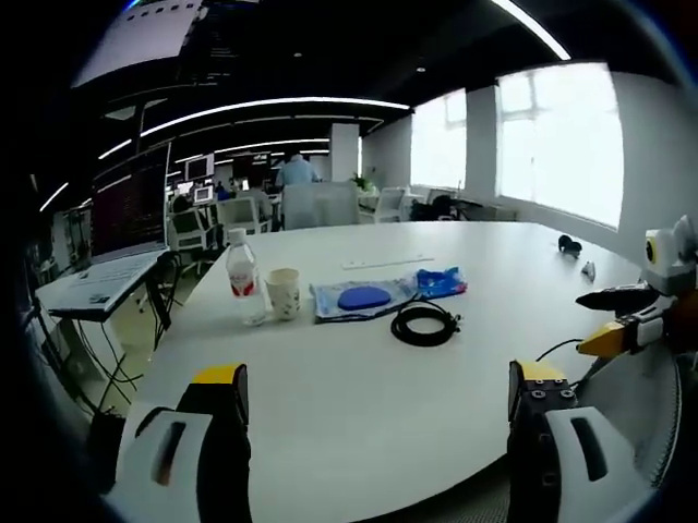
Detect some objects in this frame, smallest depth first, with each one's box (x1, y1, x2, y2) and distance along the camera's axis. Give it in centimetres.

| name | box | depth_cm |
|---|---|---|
| clear plastic water bottle | [226, 229, 266, 326] | 35.0 |
| white paper cup | [266, 268, 300, 320] | 37.7 |
| coiled black cable | [390, 299, 461, 346] | 43.8 |
| blue oval object | [338, 287, 392, 311] | 46.8 |
| blue plastic package | [416, 267, 467, 299] | 52.8 |
| office chair | [281, 183, 318, 230] | 125.6 |
| office chair | [312, 181, 359, 227] | 131.4 |
| office chair | [216, 197, 270, 236] | 207.4 |
| office chair | [171, 208, 215, 277] | 211.8 |
| office chair | [361, 187, 407, 223] | 278.9 |
| green potted plant | [352, 172, 373, 192] | 367.5 |

